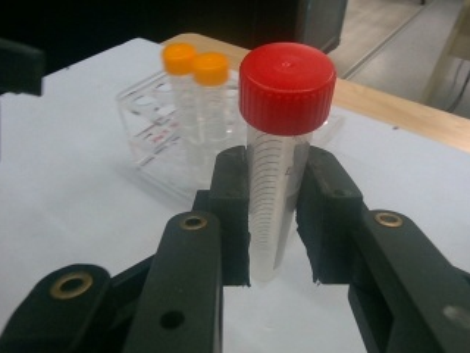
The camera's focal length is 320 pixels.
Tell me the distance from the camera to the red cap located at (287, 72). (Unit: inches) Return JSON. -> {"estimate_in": 2.4}
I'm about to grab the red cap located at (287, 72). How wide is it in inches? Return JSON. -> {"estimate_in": 0.7}
